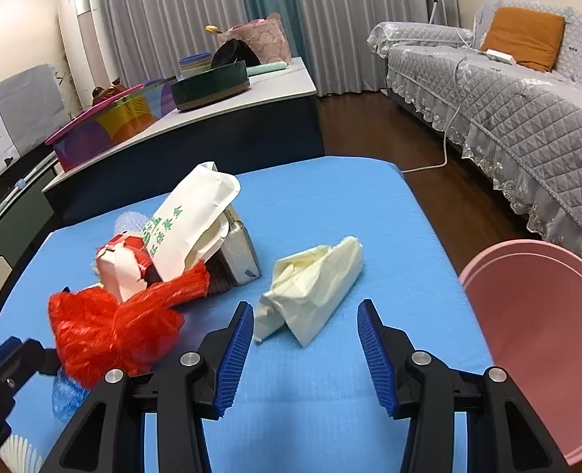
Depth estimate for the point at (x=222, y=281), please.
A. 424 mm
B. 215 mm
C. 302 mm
B
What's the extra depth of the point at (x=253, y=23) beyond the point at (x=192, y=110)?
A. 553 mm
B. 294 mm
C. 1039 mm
B
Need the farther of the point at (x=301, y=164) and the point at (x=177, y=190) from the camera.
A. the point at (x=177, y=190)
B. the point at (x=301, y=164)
B
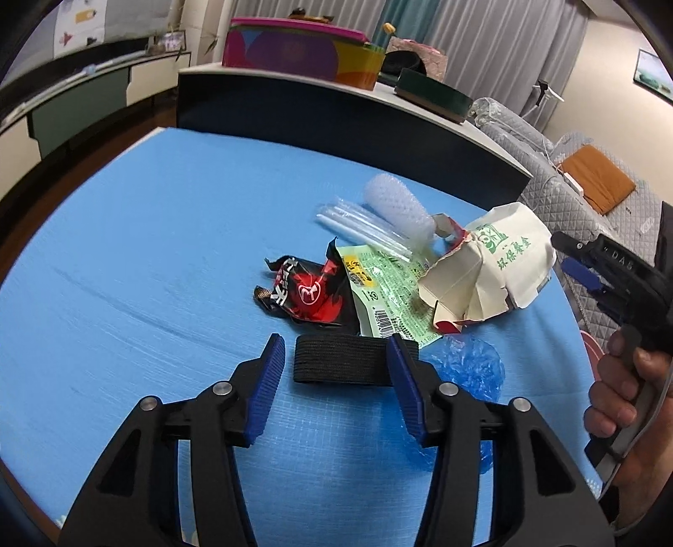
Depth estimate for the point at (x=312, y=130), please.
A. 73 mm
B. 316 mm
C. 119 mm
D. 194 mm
B
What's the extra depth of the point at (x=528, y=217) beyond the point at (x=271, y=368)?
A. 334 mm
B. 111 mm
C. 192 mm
B
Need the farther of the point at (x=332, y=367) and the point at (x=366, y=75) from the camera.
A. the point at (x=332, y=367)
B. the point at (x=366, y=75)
B
